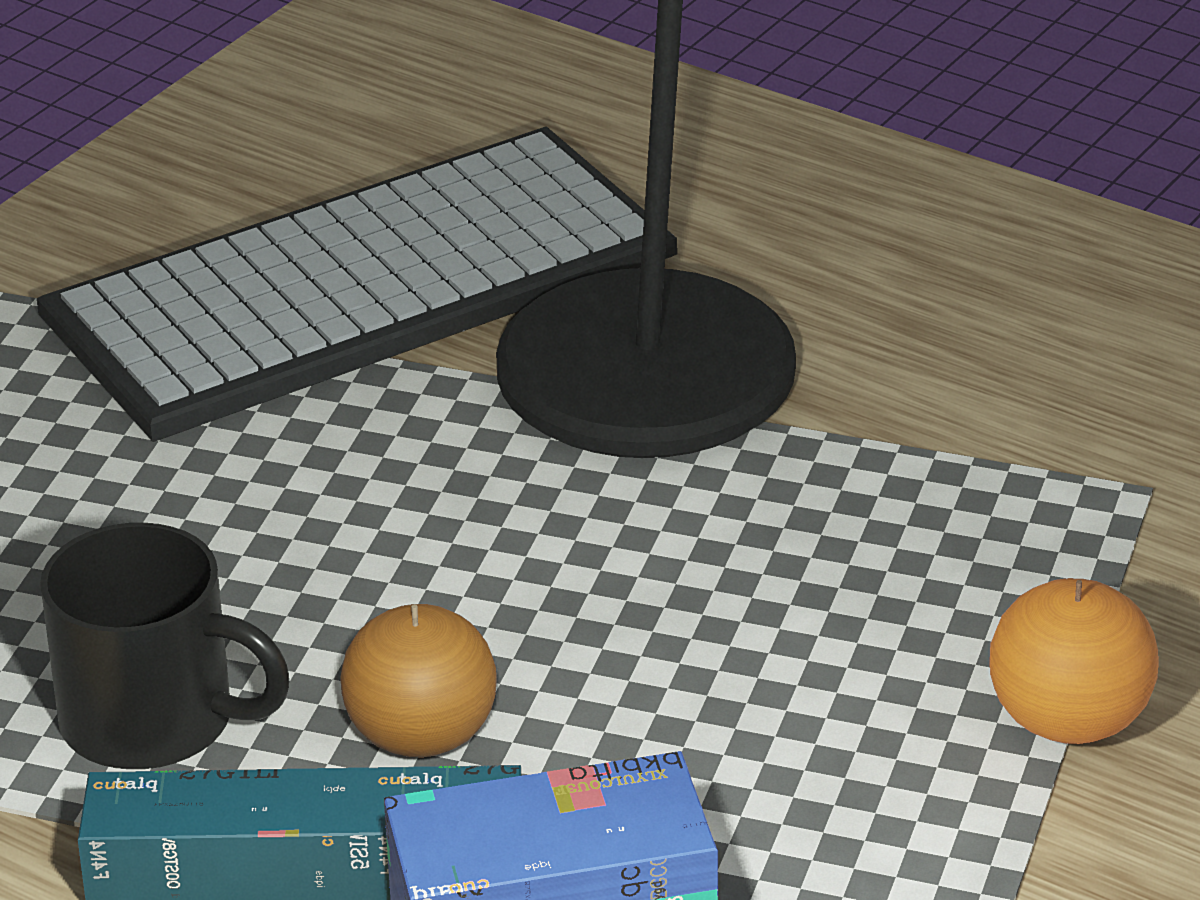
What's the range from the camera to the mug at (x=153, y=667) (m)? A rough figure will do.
1.7
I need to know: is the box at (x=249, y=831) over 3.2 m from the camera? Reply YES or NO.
NO
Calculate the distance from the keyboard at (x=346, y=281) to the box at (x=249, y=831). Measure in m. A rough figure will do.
0.4
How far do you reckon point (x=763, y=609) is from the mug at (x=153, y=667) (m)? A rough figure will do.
0.3
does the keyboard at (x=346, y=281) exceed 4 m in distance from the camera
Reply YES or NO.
NO
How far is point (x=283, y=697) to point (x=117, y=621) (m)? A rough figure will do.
0.1
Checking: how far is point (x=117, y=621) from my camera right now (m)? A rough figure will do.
1.7
